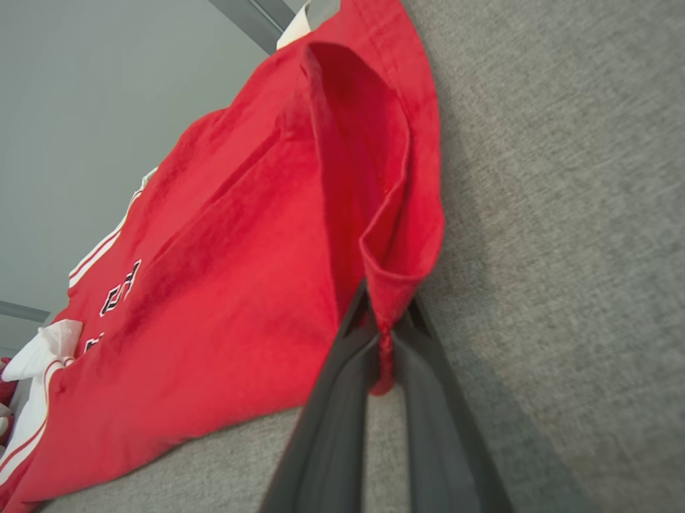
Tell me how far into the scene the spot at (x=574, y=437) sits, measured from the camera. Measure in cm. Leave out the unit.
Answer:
6.7
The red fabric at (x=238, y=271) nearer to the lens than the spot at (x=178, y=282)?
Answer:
yes
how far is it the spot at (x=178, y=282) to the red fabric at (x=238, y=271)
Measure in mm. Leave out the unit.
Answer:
50
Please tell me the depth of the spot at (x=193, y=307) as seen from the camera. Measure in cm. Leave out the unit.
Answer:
17.2
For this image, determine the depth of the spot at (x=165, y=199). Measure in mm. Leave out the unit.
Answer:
268
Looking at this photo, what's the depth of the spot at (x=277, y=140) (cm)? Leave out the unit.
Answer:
16.6
